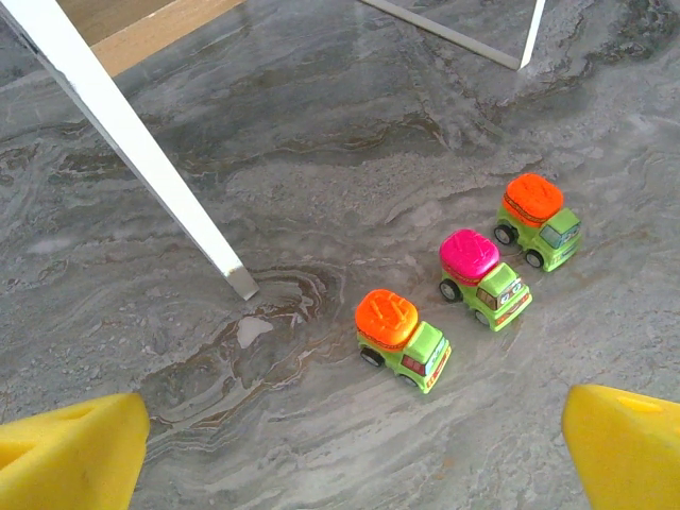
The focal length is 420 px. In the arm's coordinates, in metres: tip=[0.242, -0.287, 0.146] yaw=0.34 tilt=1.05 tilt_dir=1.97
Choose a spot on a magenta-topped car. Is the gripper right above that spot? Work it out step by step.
Magenta-topped car: pixel (478, 281)
Going straight down, the gripper lands at: (379, 480)
Gap right in the image ≈ 0.057 m
Gap up in the image ≈ 0.089 m
Image right, in the arm's axes = (cos(yaw), sin(yaw)) = (cos(0.34), sin(0.34)) = (0.943, 0.333)
Image up, in the arm's axes = (-sin(yaw), cos(yaw)) = (-0.333, 0.943)
Move = gap right × image right + gap up × image up = 0.057 × (0.943, 0.333) + 0.089 × (-0.333, 0.943) = (0.024, 0.103) m
Goal = tip + move = (0.242, -0.287) + (0.024, 0.103) = (0.266, -0.184) m
Distance to move = √(0.024² + 0.103²) = 0.106 m
Lined up (within 0.02 m)? 0.106 ≥ 0.02, so no
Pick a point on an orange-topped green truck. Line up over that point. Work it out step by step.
Orange-topped green truck: pixel (534, 220)
Going straight down, the gripper lands at: (379, 480)
Gap right in the image ≈ 0.092 m
Gap up in the image ≈ 0.123 m
Image right, in the arm's axes = (cos(yaw), sin(yaw)) = (cos(0.34), sin(0.34)) = (0.943, 0.333)
Image up, in the arm's axes = (-sin(yaw), cos(yaw)) = (-0.333, 0.943)
Move = gap right × image right + gap up × image up = 0.092 × (0.943, 0.333) + 0.123 × (-0.333, 0.943) = (0.046, 0.147) m
Goal = tip + move = (0.242, -0.287) + (0.046, 0.147) = (0.288, -0.140) m
Distance to move = √(0.046² + 0.147²) = 0.154 m
Lined up before moving (within 0.02 m)? 0.154 ≥ 0.02, so no
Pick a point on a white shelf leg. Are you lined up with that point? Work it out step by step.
White shelf leg: pixel (38, 21)
Going straight down, the gripper lands at: (379, 480)
Gap right in the image ≈ -0.082 m
Gap up in the image ≈ 0.094 m
Image right, in the arm's axes = (cos(yaw), sin(yaw)) = (cos(0.34), sin(0.34)) = (0.943, 0.333)
Image up, in the arm's axes = (-sin(yaw), cos(yaw)) = (-0.333, 0.943)
Move = gap right × image right + gap up × image up = -0.082 × (0.943, 0.333) + 0.094 × (-0.333, 0.943) = (-0.109, 0.061) m
Goal = tip + move = (0.242, -0.287) + (-0.109, 0.061) = (0.133, -0.226) m
Distance to move = √((-0.109)² + 0.061²) = 0.125 m
Lined up (within 0.02 m)? 0.125 ≥ 0.02, so no
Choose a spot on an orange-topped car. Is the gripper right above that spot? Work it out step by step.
Orange-topped car: pixel (397, 340)
Going straight down, the gripper lands at: (379, 480)
Gap right in the image ≈ 0.012 m
Gap up in the image ≈ 0.056 m
Image right, in the arm's axes = (cos(yaw), sin(yaw)) = (cos(0.34), sin(0.34)) = (0.943, 0.333)
Image up, in the arm's axes = (-sin(yaw), cos(yaw)) = (-0.333, 0.943)
Move = gap right × image right + gap up × image up = 0.012 × (0.943, 0.333) + 0.056 × (-0.333, 0.943) = (-0.007, 0.057) m
Goal = tip + move = (0.242, -0.287) + (-0.007, 0.057) = (0.235, -0.230) m
Distance to move = √((-0.007)² + 0.057²) = 0.057 m
Lined up (within 0.02 m)? 0.057 ≥ 0.02, so no
